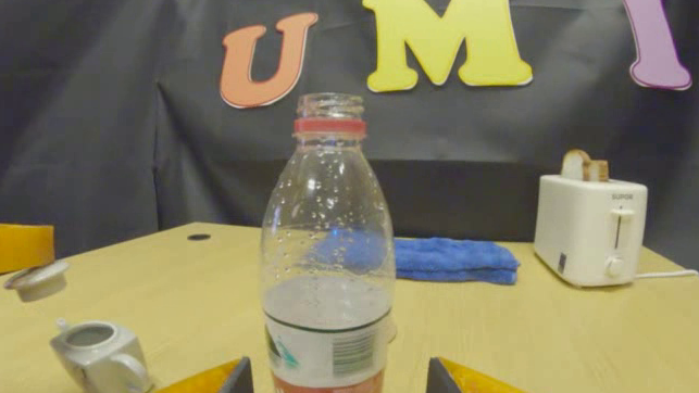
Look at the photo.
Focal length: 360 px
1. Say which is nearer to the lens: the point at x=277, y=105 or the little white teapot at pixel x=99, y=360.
the little white teapot at pixel x=99, y=360
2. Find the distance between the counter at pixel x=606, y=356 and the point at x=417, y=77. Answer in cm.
about 66.8cm
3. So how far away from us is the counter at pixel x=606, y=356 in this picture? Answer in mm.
about 238mm
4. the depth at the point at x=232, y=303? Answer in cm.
about 41.0cm
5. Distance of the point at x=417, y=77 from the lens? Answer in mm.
about 722mm
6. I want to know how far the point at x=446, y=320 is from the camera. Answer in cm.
about 35.1cm
